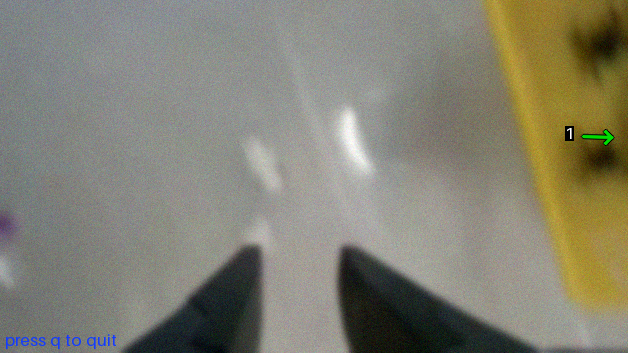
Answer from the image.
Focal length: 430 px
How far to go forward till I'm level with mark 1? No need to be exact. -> 10 cm
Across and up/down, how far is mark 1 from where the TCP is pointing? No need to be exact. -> 15 cm to the right, then 1 cm up
